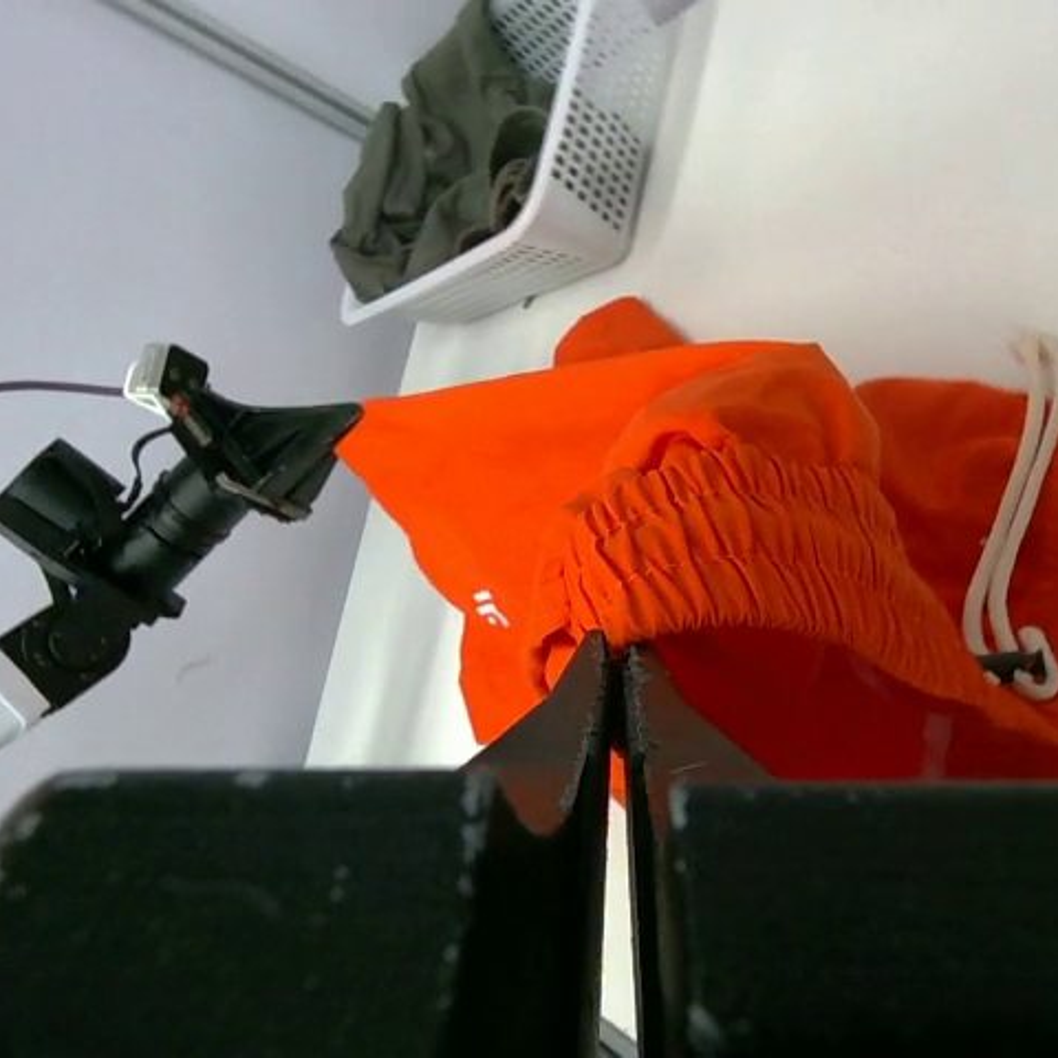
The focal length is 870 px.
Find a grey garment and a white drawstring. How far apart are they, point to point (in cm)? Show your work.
Grey garment: at (444, 175), depth ≈ 81.5 cm
White drawstring: at (988, 594), depth ≈ 33.8 cm
Offset across the image ≈ 48.1 cm
Depth offset = 81.5 − 33.8 = 47.7 cm
Total distance = √(offset across the image² + depth offset²) = √(48.1² + 47.7²) = 67.7 cm
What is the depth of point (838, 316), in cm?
46.2
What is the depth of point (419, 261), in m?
0.774
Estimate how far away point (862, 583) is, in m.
0.179
